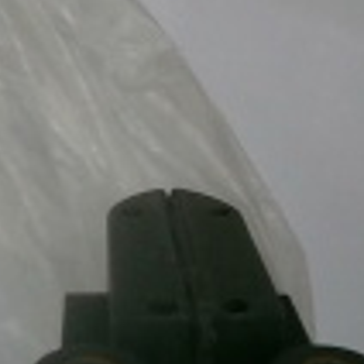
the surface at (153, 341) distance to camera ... 7.9cm
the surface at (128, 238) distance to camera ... 9.4cm
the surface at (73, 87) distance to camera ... 12.8cm
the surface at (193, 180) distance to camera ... 12.2cm
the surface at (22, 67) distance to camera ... 13.0cm
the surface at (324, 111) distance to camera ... 16.5cm
